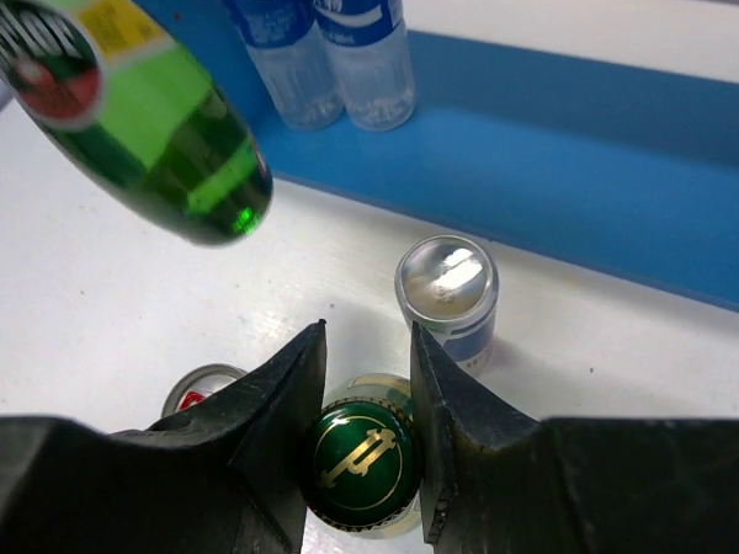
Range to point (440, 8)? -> 498 millimeters.
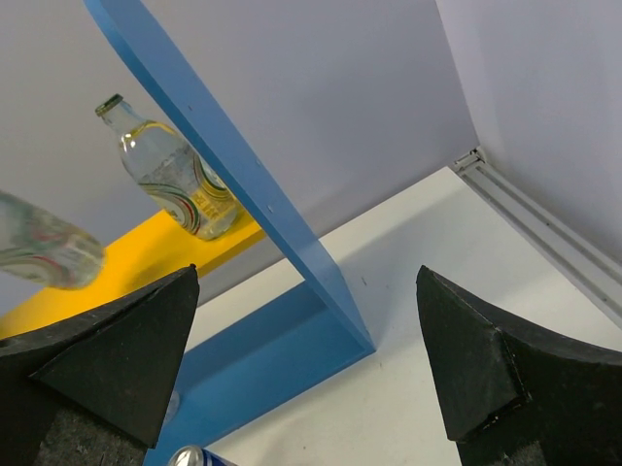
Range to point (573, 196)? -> 521 millimeters.
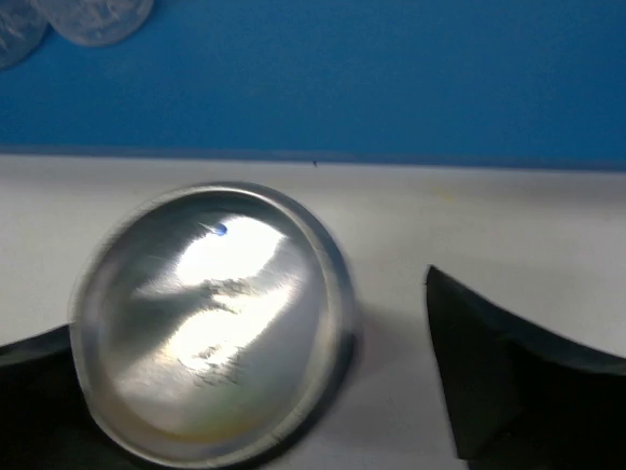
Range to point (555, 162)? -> 200 millimeters.
